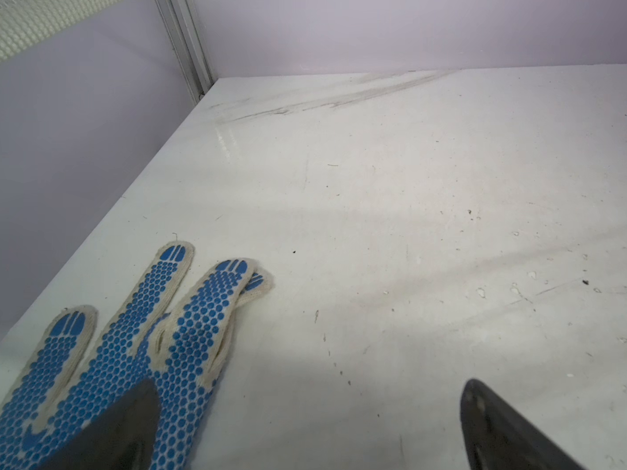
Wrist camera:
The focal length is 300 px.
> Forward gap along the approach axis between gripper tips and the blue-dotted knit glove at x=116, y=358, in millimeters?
Roughly 61 mm
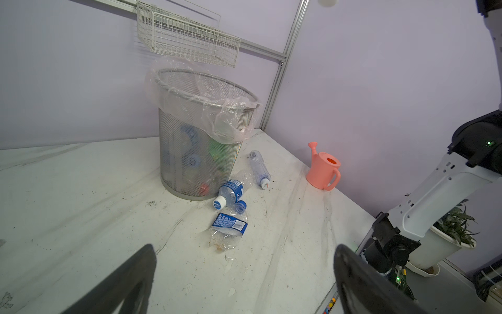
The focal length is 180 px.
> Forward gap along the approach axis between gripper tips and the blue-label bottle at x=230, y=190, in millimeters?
Roughly 343 mm
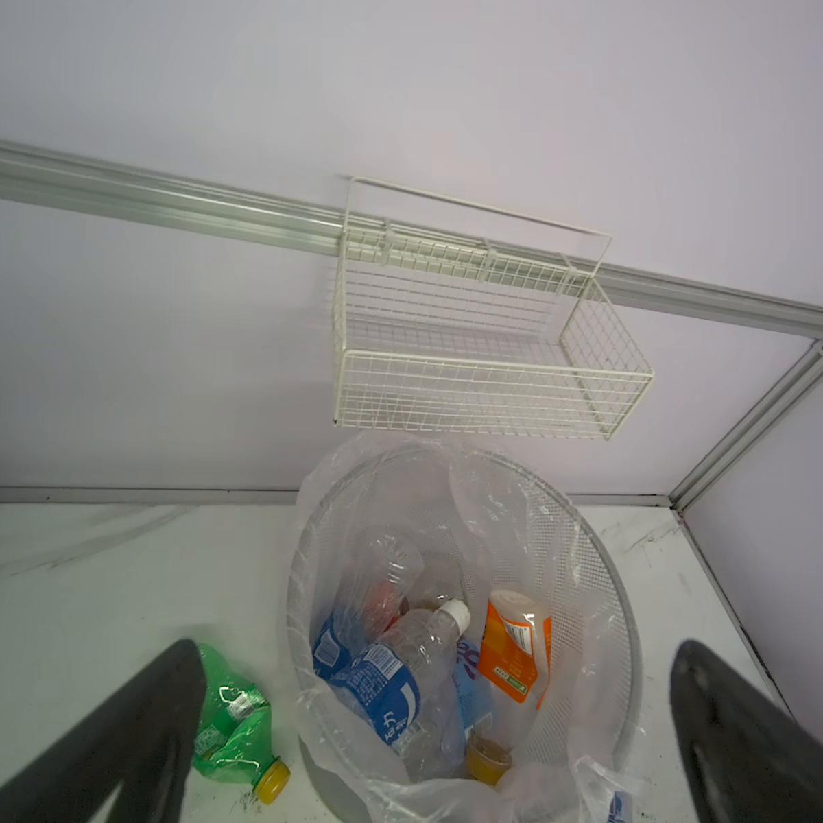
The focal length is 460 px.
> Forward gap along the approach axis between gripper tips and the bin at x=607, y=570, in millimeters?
Roughly 225 mm
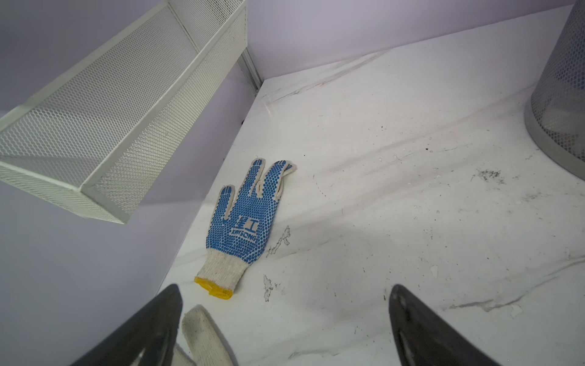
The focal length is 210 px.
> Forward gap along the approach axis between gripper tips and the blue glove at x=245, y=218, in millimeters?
Roughly 196 mm
